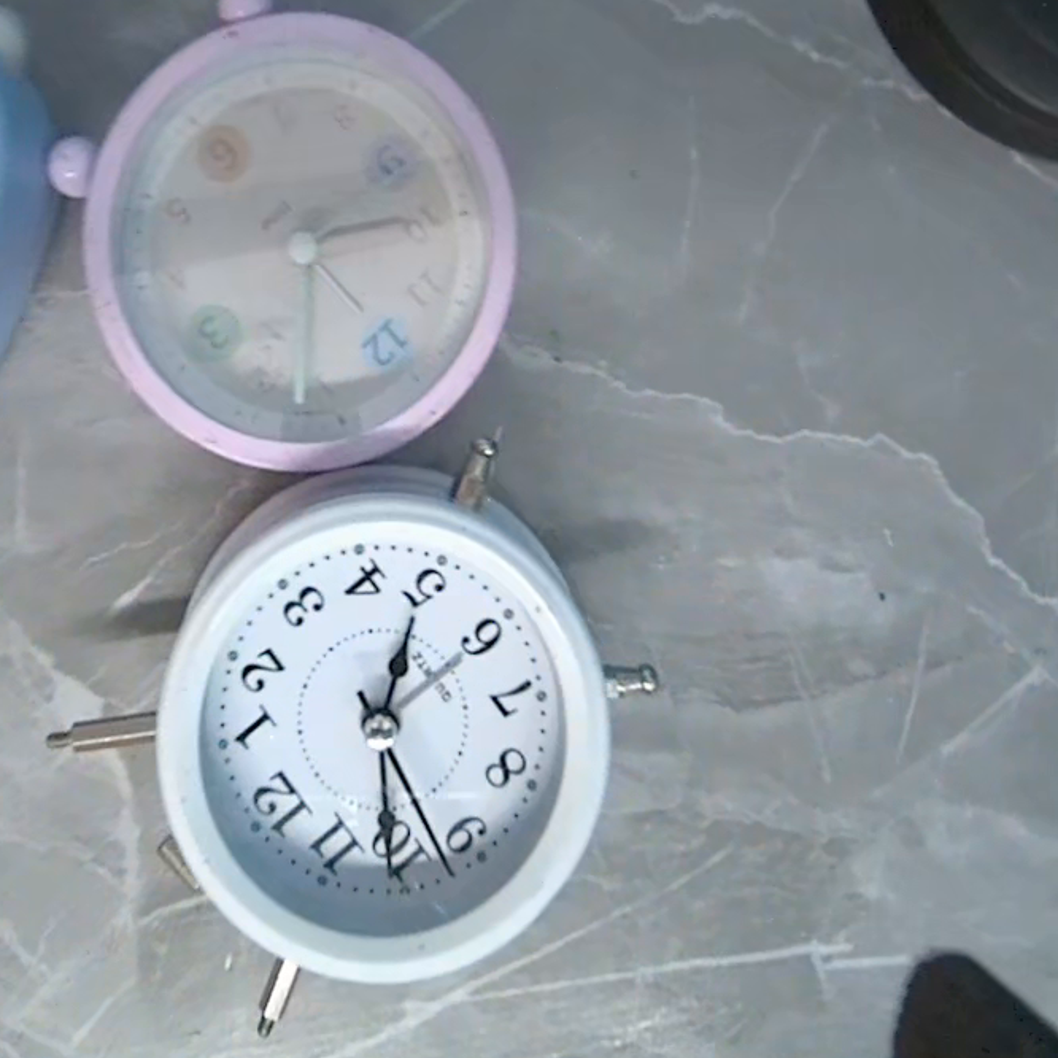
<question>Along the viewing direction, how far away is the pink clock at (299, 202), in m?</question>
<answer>0.218 m</answer>
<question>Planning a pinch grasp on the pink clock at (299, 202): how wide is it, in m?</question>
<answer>0.083 m</answer>
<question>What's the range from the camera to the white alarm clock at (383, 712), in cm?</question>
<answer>19.6 cm</answer>
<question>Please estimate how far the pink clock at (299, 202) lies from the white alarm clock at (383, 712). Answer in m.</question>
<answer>0.095 m</answer>
